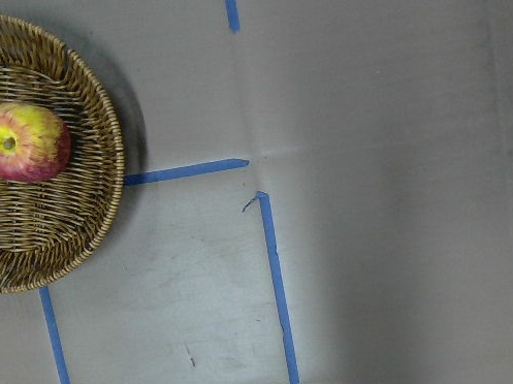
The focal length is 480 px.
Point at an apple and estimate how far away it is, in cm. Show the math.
Pixel: (26, 138)
Opposite edges: (26, 104), (26, 182)
Span in the image = 182 - 104 = 78 px
Physical span ≈ 6.5 cm
Depth = focal length · physical span / span in the image = 480 · 6.5 / 78 = 40.0 cm
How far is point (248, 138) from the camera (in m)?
0.46
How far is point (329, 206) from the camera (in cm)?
46.9
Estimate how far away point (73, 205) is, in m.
0.47
